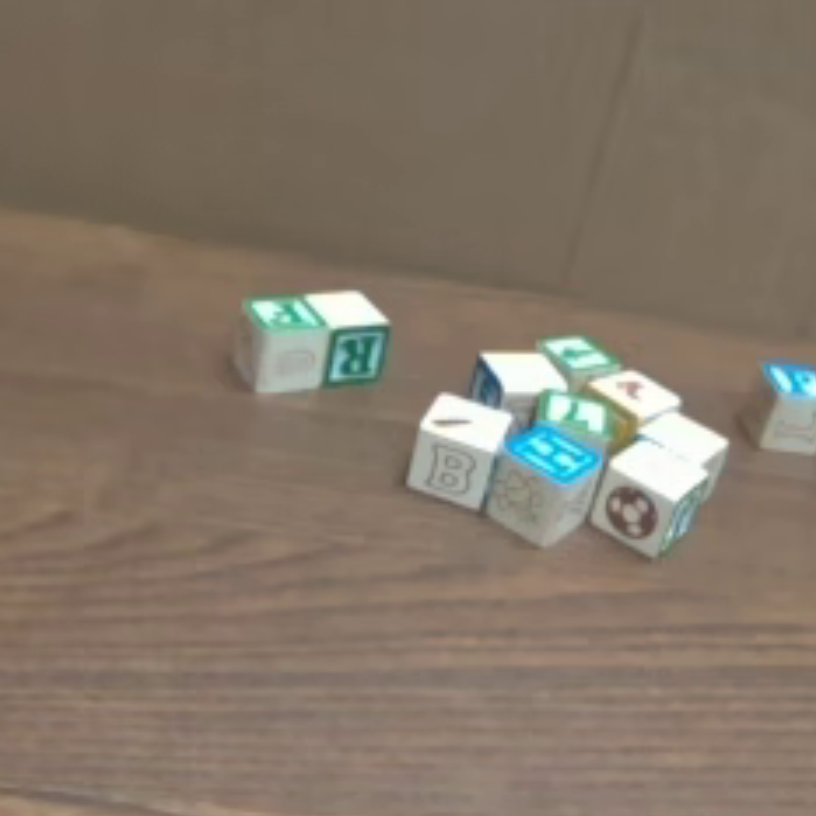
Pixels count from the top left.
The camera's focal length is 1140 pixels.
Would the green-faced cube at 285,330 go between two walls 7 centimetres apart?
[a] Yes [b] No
[a]
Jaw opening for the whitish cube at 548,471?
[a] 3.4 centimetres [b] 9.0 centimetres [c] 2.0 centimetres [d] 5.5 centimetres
[a]
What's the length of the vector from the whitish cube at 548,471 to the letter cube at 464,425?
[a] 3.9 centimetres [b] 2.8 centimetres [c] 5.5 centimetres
[a]
